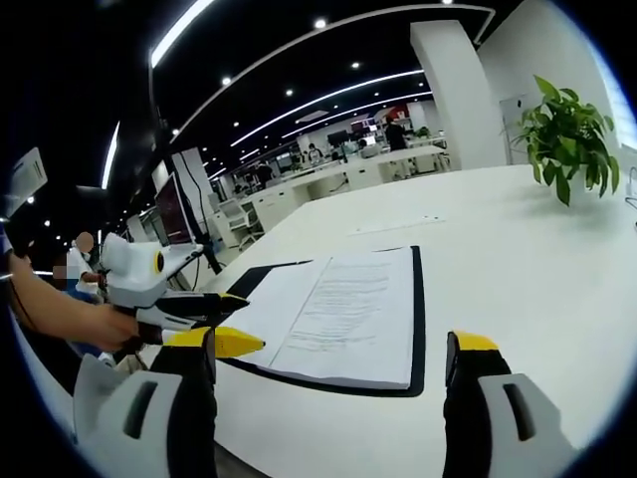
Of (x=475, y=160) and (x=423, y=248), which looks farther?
(x=475, y=160)

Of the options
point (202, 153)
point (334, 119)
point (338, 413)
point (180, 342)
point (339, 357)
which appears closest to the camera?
point (180, 342)

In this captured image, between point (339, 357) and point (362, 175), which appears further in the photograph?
point (362, 175)

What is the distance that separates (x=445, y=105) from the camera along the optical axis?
185.5 centimetres

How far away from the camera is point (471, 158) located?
201.8cm

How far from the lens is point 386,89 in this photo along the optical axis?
4.93m

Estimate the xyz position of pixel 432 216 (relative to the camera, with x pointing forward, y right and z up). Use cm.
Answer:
(52.7, 29.2, 7.7)

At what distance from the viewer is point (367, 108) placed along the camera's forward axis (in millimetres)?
5481

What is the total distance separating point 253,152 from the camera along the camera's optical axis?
5649mm

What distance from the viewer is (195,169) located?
161.61 inches

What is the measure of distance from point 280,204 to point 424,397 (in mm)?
2830

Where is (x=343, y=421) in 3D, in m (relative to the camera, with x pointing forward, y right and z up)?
(0.162, 0.018, -0.186)

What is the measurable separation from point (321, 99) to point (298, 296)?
17.636 feet

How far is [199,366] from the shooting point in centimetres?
9.0

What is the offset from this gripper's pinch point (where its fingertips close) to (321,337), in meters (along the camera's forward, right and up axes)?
(0.152, -0.011, -0.069)

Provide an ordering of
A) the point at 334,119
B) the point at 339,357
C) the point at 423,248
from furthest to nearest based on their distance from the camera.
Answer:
the point at 334,119 → the point at 423,248 → the point at 339,357

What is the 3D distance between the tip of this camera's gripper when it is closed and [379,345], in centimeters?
13.7

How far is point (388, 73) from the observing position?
3550mm

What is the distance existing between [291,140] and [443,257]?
626.5cm

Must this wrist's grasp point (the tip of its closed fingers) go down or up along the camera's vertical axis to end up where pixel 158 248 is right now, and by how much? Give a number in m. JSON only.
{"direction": "up", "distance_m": 0.057}

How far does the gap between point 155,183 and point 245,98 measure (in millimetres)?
2980

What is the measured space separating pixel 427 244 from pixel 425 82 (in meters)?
7.00

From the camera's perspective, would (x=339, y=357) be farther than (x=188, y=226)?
No

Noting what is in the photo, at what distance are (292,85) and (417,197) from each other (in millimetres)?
4459

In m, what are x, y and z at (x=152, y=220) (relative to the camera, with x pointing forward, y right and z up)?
(4.423, -4.928, 0.675)

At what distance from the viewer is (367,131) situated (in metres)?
4.59

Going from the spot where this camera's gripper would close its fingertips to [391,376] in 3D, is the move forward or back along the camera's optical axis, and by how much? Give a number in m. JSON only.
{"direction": "forward", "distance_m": 0.060}
